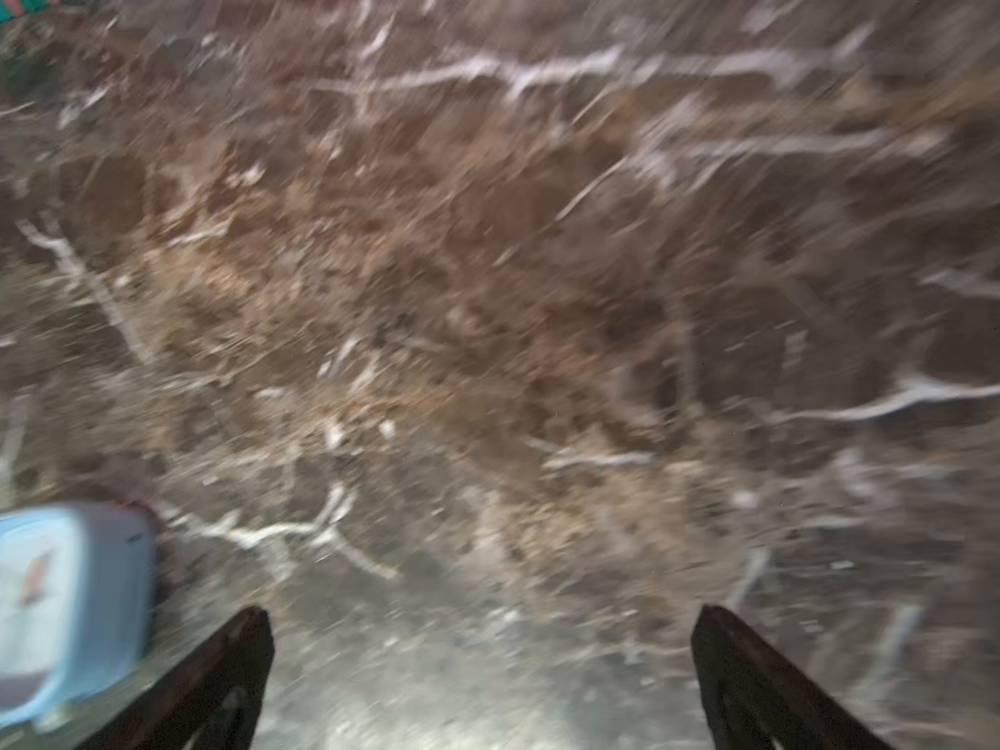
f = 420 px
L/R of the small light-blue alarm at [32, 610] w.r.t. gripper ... left
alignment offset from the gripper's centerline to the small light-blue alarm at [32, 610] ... left by 21.9cm, then down by 9.5cm
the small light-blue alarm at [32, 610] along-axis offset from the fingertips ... 7.3cm
